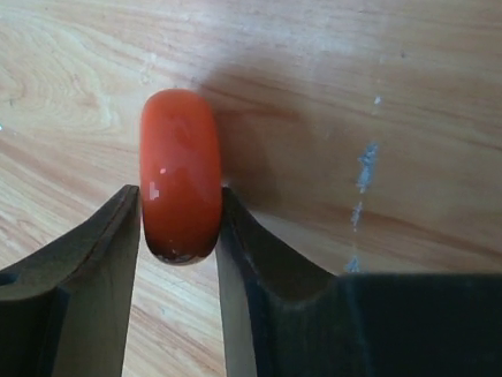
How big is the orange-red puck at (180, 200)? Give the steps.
Actual size ≈ 5.0 cm
Opposite edges: (177, 89), (183, 263)
Size in pixels = sqrt((183 - 177)^2 + (263 - 89)^2) = 174 px
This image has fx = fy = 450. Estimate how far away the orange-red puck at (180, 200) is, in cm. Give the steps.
Distance from the camera = focal length * actual size / size in pixels = 450 * 5.0 / 174 = 12.9 cm
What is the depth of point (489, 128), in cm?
9.5
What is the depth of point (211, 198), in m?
0.12
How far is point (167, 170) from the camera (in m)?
0.12
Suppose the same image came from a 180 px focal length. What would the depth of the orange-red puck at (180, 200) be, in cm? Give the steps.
Distance from the camera = focal length * actual size / size in pixels = 180 * 5.0 / 174 = 5.2 cm
